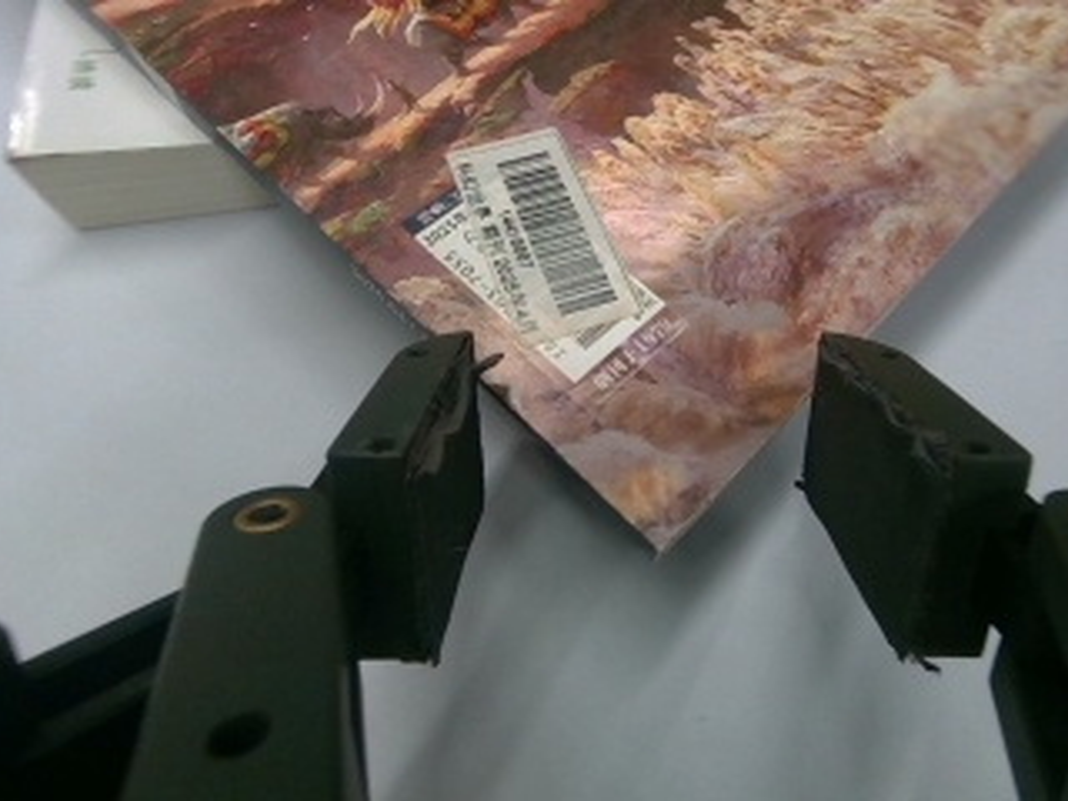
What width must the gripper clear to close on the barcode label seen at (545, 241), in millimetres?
19
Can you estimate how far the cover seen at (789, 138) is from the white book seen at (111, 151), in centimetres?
11.7
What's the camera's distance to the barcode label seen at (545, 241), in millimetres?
108
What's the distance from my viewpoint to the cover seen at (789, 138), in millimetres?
129
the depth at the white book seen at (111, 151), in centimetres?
12.2
